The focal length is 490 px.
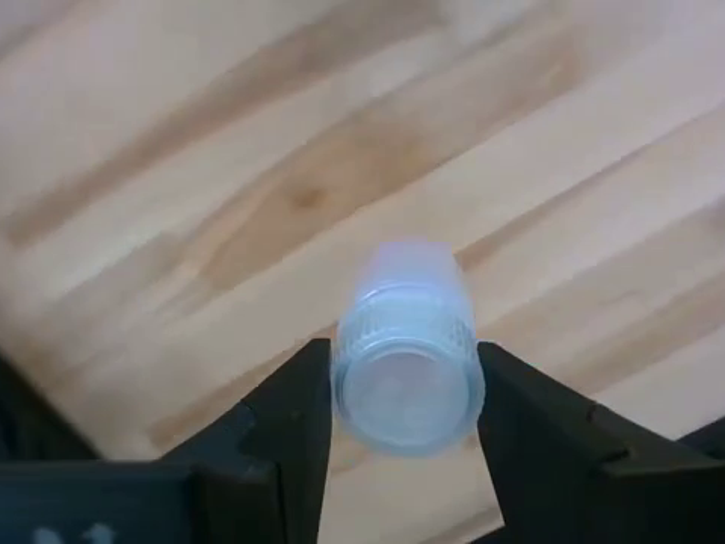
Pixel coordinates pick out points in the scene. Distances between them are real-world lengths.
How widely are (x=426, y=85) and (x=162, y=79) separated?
0.12m

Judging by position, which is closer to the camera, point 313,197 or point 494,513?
point 313,197

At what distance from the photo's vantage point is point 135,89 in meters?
0.22

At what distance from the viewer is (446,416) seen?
0.325 feet

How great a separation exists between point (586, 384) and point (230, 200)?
23.0cm

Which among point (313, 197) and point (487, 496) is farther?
point (487, 496)

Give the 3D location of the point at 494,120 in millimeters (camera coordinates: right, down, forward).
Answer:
(63, -73, 236)

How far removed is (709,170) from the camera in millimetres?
253

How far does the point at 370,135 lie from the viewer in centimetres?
23.3

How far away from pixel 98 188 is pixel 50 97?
0.141ft

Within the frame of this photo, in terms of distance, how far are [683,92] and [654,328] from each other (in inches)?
5.08

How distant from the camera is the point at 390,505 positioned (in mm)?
312

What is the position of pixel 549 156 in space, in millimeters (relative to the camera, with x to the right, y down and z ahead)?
(93, -58, 244)

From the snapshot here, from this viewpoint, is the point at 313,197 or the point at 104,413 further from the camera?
the point at 104,413

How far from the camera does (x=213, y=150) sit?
0.23 meters

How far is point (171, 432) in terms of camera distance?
280mm

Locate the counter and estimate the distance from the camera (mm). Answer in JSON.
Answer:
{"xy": [597, 180], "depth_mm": 250}

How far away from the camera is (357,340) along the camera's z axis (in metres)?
0.10
